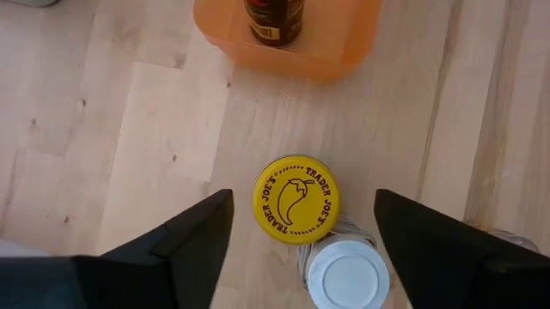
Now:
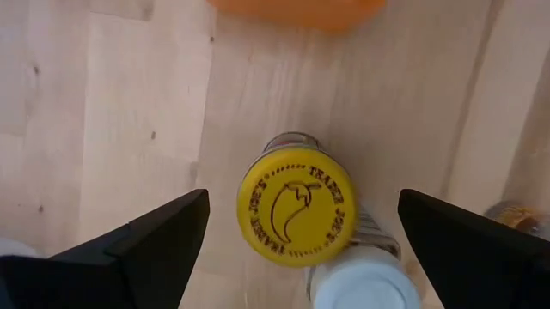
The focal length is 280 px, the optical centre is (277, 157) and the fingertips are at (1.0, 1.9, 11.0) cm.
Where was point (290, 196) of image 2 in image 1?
[292, 189]
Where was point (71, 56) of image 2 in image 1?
[114, 93]
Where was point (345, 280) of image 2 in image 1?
[332, 254]
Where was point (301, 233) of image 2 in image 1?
[299, 217]
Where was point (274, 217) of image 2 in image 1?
[280, 204]
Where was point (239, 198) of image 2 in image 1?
[255, 189]
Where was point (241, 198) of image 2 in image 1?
[257, 189]
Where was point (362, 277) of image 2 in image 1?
[344, 252]
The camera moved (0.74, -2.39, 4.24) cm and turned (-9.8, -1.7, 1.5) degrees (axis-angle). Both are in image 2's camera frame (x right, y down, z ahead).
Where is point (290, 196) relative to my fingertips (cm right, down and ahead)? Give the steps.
Same point in image 1: (292, 189)
Lens distortion: small
Without the rotation = (292, 189) rotated by (9.8, 1.7, -1.5) degrees = (300, 140)
Shift in y = 140 − 196 = -56 px
Pixels from centre = 140 − 157 = -17 px
Depth = (focal length × move down − pixels from centre × move ahead) ÷ shift = (280 × (-2.39) − (-17) × 4.24) ÷ (-56) = (-669.2 − (-72.08)) ÷ (-56) = -597.12 ÷ (-56) = 10.7 cm
Right of the camera = (x − centre x) × depth ÷ focal length = (290 − 277) × 10.7 ÷ 280 = 0.5 cm
Down from the camera = (y − centre y) × depth ÷ focal length = (196 − 157) × 10.7 ÷ 280 = 1.5 cm
Offset = (right, down, depth) − fingertips = (0.5, 1.5, 10.7) − (1.0, 1.9, 11.0) = (-0.5, -0.4, -0.3) cm
Is that point where the fingertips would close? yes
